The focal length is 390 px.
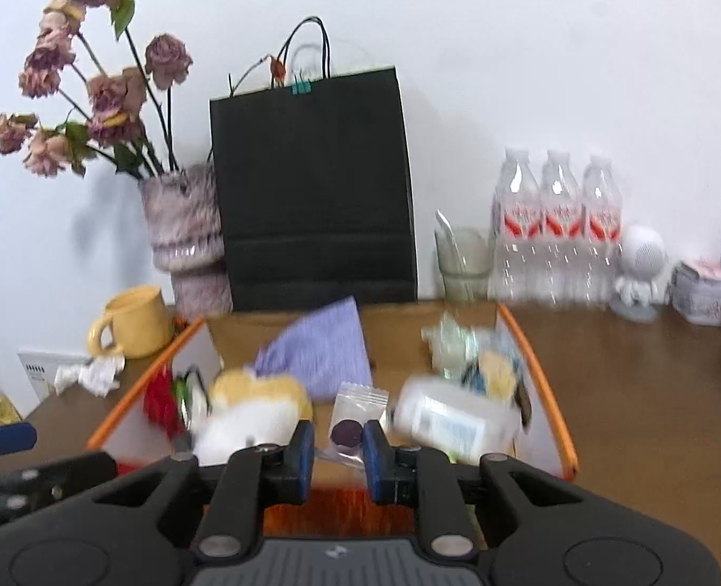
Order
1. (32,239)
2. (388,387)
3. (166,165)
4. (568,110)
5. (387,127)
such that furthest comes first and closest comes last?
(32,239) → (166,165) → (568,110) → (387,127) → (388,387)

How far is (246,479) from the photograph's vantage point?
7.5 centimetres

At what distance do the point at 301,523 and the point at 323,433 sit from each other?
126mm

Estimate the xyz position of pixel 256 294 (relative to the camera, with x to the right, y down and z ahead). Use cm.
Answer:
(-14.5, 0.1, 54.0)

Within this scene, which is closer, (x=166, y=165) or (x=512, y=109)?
(x=512, y=109)

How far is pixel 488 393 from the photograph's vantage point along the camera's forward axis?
0.318 meters

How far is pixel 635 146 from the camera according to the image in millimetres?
462

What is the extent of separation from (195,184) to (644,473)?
2.047ft

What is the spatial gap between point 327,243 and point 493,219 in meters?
0.246

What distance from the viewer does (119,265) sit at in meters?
0.718

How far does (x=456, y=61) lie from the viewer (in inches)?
18.92

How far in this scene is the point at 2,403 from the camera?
3.583 feet

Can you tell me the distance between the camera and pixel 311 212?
48.9 centimetres

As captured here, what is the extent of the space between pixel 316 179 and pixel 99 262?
577 mm

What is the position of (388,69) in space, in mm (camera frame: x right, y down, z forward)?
(35, -256, 397)

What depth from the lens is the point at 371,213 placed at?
0.472 m

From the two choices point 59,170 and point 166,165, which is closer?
point 59,170

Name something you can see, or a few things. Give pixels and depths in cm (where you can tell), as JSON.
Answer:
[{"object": "small clear candy packet", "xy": [348, 421]}, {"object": "red cardboard box", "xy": [544, 403], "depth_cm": 24.8}]
